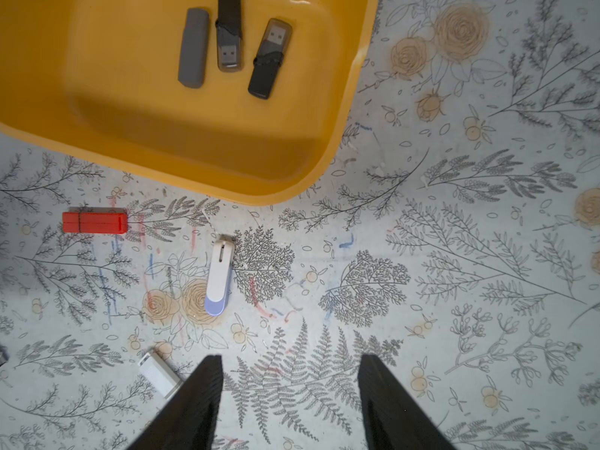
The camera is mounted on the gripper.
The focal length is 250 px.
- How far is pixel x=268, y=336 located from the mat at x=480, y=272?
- approximately 181 mm
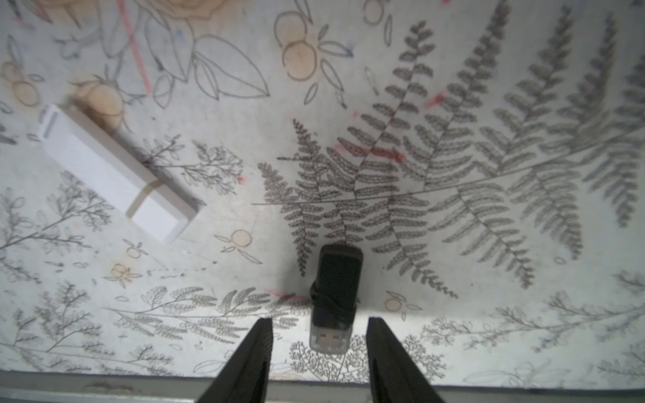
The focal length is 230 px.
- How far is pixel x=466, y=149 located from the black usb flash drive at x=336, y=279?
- approximately 66 mm
